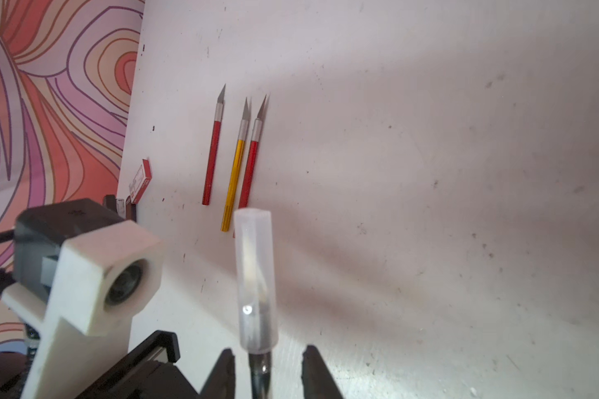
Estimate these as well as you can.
Q1. In a straight line, how far is the metal-necked carving knife at x=261, y=390 from the fingertips? (in m) Roughly is fine.
A1. 0.01

